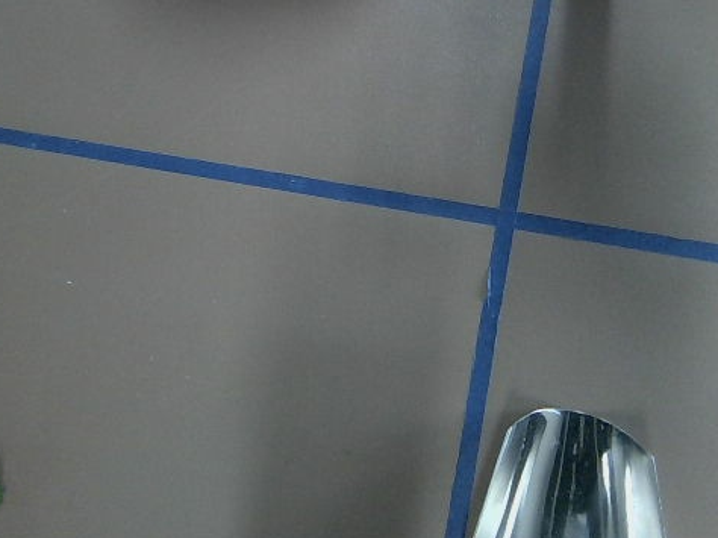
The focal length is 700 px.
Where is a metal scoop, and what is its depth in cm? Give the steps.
Position in the image: (573, 494)
Opposite edges: (488, 489), (656, 489)
Apparent size = 656 - 488 = 168 px
Actual size ≈ 8.2 cm
Depth = focal length × actual size / apparent size = 700 × 8.2 / 168 = 34.2 cm
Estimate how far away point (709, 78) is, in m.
0.39
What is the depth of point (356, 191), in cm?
40.1
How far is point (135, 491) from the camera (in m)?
0.38
